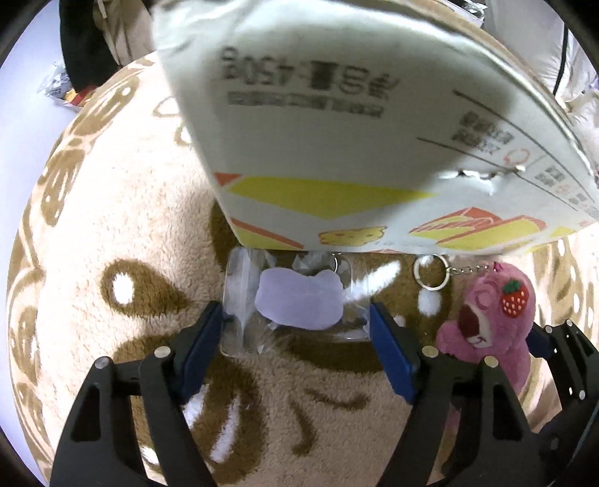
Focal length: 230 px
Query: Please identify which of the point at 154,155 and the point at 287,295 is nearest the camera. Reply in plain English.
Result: The point at 287,295, I think.
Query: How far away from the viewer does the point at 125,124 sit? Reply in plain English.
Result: Depth: 14.2cm.
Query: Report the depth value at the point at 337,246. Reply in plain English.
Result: The camera is 10.6cm from the point at 337,246.
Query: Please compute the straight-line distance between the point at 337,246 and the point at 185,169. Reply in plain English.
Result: Close to 10.0cm.
